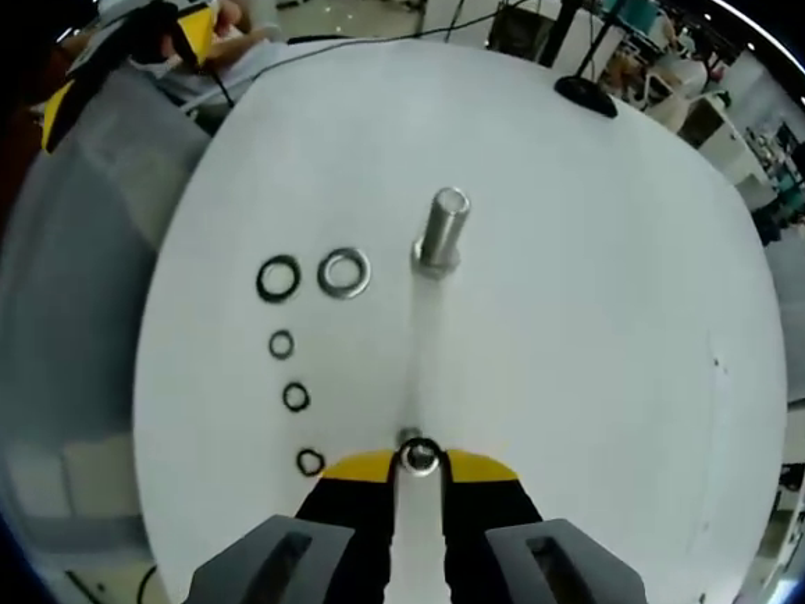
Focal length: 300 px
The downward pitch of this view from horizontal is 72 deg.
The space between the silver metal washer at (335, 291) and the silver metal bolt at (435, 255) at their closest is 3 centimeters.
